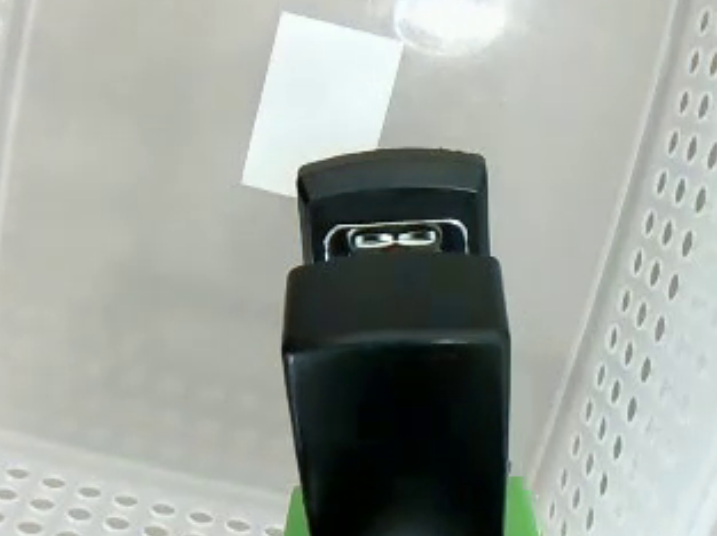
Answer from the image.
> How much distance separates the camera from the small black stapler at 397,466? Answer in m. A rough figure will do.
0.10 m from the camera.
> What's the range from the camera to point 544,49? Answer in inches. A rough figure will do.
I'd estimate 9 in.
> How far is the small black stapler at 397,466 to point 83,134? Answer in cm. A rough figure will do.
My estimate is 17 cm.
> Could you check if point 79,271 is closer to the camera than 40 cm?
Yes.
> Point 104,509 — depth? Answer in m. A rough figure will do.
I'd estimate 0.24 m.
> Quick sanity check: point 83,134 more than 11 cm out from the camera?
Yes.
